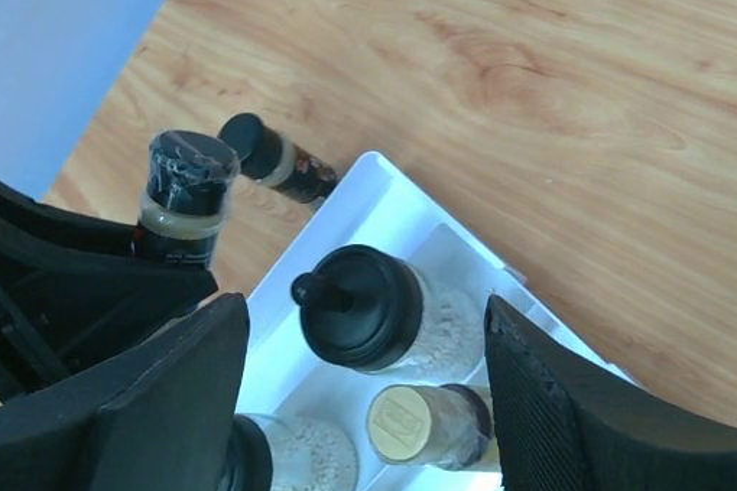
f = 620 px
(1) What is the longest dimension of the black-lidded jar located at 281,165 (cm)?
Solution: around 9.1cm
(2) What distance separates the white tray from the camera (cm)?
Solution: around 45.8cm
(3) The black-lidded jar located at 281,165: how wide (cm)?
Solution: around 3.5cm
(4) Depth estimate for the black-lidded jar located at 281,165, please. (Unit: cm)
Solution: around 41.6cm
